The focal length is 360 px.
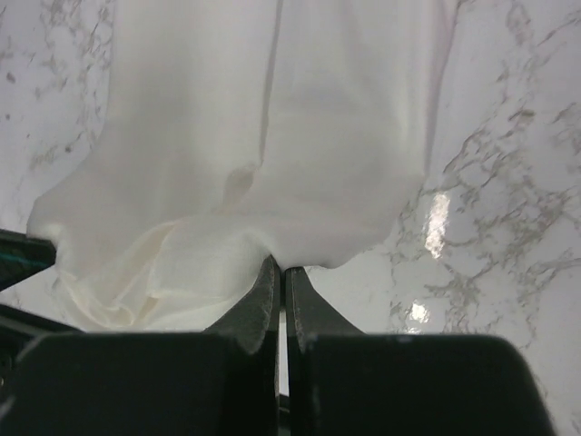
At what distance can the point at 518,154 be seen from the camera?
211 millimetres

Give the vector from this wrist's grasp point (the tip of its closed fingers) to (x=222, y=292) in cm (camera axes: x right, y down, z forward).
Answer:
(-2.9, 1.4, 1.7)

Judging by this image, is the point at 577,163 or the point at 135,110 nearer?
the point at 577,163

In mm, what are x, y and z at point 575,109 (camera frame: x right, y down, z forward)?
(163, -62, 200)

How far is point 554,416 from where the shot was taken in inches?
8.96

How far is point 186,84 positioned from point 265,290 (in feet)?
0.67

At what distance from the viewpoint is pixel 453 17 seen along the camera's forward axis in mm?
210

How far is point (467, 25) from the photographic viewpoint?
208mm

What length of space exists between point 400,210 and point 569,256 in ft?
0.34

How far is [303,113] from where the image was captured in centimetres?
23.8

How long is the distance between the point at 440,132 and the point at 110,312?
22.1 centimetres

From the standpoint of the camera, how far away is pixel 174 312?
18.1cm

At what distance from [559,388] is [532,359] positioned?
0.02m

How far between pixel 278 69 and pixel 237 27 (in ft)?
0.14

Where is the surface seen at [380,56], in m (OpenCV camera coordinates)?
(0.058, -0.102, 0.221)

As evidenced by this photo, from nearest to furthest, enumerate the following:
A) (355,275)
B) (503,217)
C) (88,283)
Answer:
(88,283)
(503,217)
(355,275)

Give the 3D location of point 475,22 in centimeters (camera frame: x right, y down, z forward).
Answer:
(11.0, -11.6, 20.7)

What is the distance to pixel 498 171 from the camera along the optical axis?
0.21 metres

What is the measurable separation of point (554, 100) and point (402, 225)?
0.11 m

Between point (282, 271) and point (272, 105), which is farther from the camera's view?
point (272, 105)

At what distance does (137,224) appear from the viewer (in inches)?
9.17

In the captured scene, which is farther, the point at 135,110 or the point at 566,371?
the point at 135,110

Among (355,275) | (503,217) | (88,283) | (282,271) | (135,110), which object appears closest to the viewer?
(282,271)

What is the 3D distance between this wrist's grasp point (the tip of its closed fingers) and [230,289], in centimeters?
3.2

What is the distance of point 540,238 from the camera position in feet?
0.70

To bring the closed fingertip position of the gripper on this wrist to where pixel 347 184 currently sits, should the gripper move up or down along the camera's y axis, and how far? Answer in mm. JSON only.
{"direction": "up", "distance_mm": 43}

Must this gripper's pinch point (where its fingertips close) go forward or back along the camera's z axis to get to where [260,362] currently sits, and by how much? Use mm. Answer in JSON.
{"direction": "back", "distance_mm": 104}
